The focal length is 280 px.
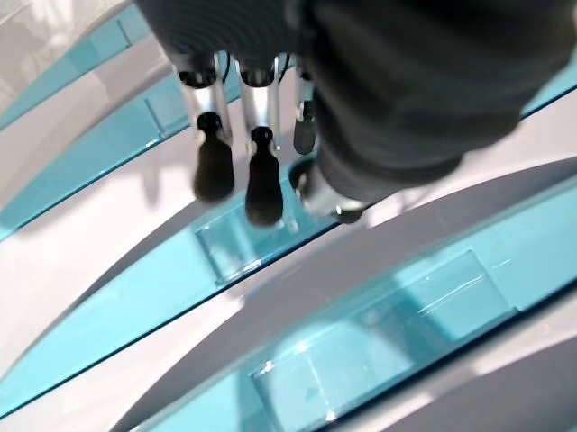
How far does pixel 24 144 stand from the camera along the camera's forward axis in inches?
11.37

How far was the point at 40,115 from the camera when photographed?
29.6 centimetres

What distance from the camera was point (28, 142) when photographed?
28.8 centimetres

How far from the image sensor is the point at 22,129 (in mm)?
297

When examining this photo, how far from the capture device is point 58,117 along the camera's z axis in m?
0.29

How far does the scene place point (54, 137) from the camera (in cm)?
28.0

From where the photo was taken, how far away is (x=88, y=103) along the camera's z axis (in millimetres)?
282

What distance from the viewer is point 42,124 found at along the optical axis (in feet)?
0.95
